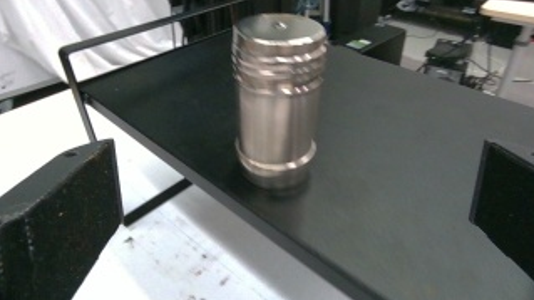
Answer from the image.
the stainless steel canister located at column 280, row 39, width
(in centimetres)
3.7 cm
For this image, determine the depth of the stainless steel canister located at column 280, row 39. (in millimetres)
146 mm
